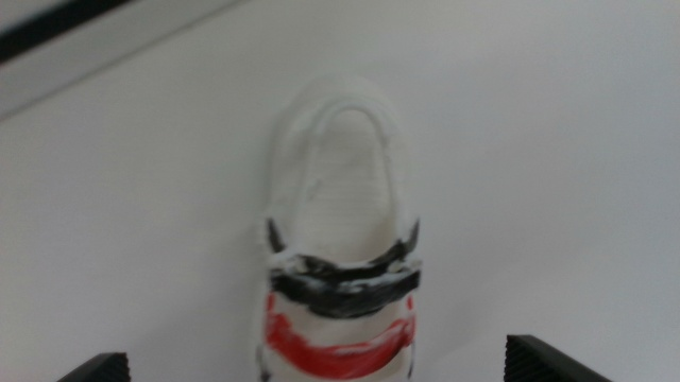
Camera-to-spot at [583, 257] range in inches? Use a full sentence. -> The z-distance from the camera to the spot at [583, 257] is 7.0 inches.
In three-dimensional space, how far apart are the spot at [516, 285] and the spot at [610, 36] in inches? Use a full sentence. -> The straight-line distance between the spot at [516, 285] and the spot at [610, 36] is 3.8 inches.
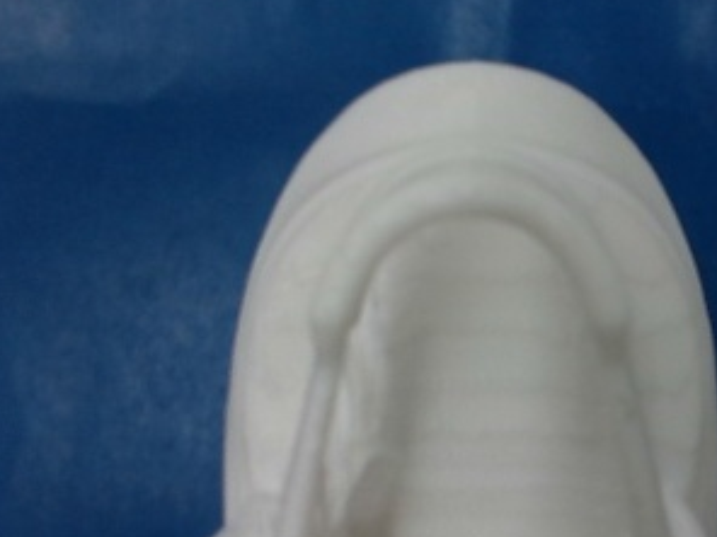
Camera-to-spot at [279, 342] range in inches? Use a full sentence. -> The z-distance from the camera to the spot at [279, 342] is 4.4 inches.
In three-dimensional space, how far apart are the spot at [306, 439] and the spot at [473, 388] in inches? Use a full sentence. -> The straight-line distance between the spot at [306, 439] and the spot at [473, 388] is 0.7 inches.
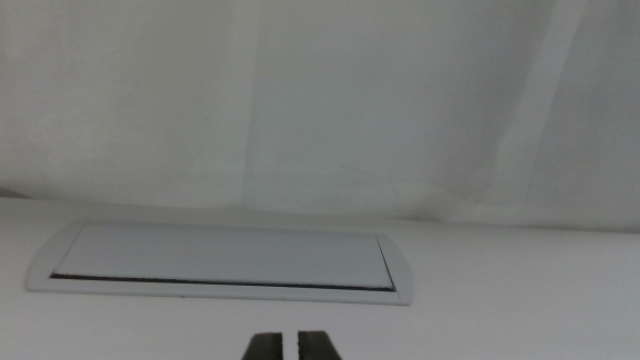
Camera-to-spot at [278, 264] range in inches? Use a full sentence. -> The z-distance from the camera to the spot at [278, 264] is 18.7 inches.
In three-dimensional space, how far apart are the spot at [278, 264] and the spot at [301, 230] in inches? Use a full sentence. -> The straight-line distance between the spot at [278, 264] and the spot at [301, 230] is 2.9 inches.
